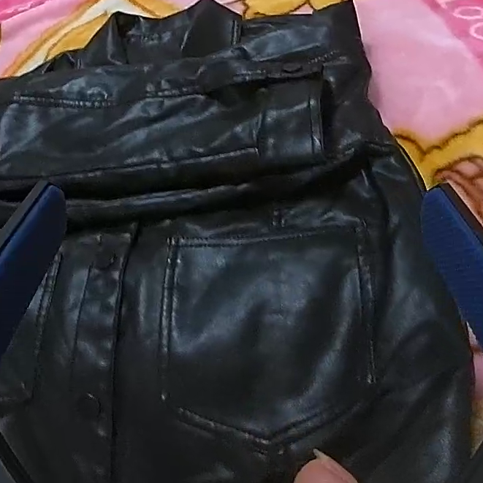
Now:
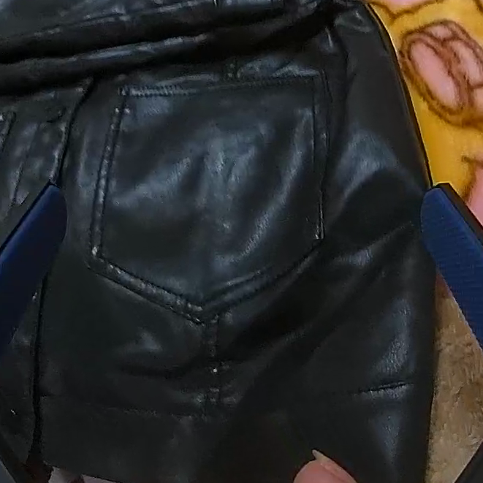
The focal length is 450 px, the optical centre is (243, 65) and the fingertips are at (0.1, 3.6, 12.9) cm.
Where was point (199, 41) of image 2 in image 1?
[242, 189]
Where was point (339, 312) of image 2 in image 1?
[391, 440]
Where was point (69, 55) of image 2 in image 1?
[112, 198]
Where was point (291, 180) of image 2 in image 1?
[343, 329]
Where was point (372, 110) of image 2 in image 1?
[413, 263]
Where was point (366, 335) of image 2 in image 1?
[415, 459]
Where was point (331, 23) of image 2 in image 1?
[368, 167]
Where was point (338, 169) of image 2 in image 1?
[386, 321]
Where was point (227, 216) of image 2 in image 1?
[286, 362]
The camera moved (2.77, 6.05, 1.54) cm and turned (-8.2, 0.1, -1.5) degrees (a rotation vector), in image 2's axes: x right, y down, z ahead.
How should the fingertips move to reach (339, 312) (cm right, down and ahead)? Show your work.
Same point in image 1: (391, 440)
Lens distortion: too large to triangulate
Estimated depth ≈ 16.5 cm
Right of the camera ≈ 4.0 cm
Down from the camera ≈ 10.3 cm
From the fingertips = (right, down, depth) - fingertips = (4.0, 10.3, 16.5) - (0.1, 3.6, 12.9) = (3.9, 6.7, 3.6) cm
Between the fingers? no
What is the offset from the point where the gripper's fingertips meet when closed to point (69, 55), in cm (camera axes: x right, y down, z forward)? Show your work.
Same point in image 1: (112, 198)
Lens distortion: too large to triangulate
Estimated depth ≈ 33.1 cm
Right of the camera ≈ -13.5 cm
Down from the camera ≈ -0.8 cm
From the fingertips = (right, down, depth) - fingertips = (-13.5, -0.8, 33.1) - (0.1, 3.6, 12.9) = (-13.6, -4.4, 20.2) cm
Between the fingers? no
